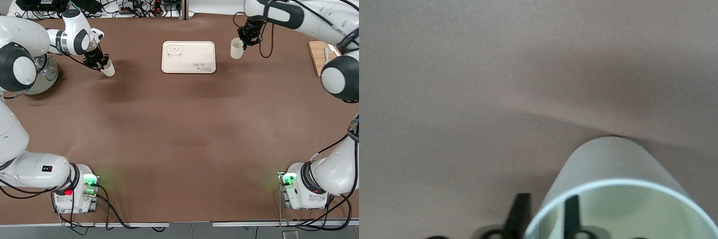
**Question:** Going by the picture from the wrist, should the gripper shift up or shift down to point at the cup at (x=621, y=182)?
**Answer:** I'd say up.

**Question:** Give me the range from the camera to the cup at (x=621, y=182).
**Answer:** I'd say 4.3 inches.

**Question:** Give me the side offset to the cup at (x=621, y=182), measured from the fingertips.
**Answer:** Looks like 1.2 inches to the right.

